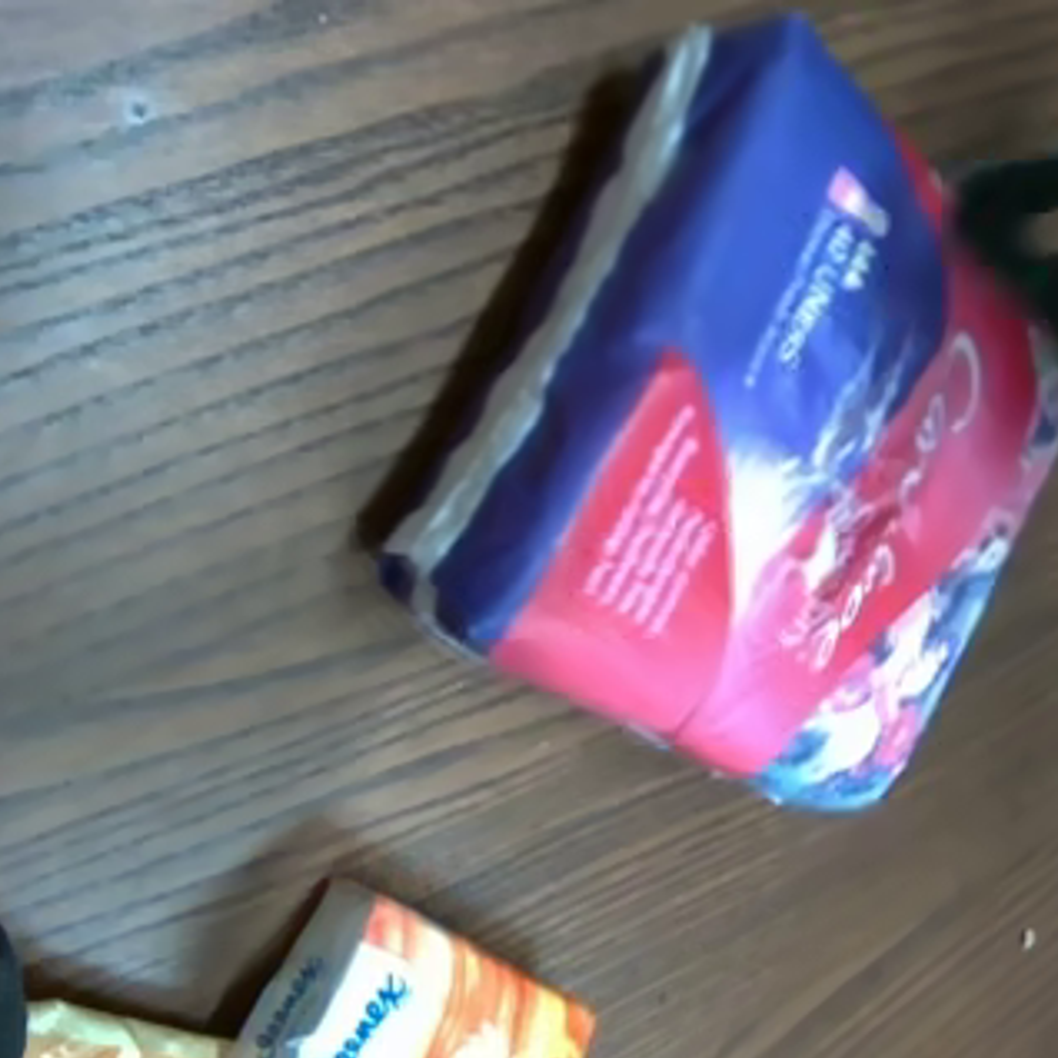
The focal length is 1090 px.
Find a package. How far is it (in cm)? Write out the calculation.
Position in the image: (706, 533)
Edges: (610, 714), (924, 165)
Size in the image = √((924 − 610)² + (714 − 165)²) = 632 px
Real size ≈ 12.7 cm
Distance = focal length × real size / size in the image = 1090 × 12.7 / 632 = 21.9 cm
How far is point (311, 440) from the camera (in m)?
0.22
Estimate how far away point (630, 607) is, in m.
0.20
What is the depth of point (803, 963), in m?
0.33
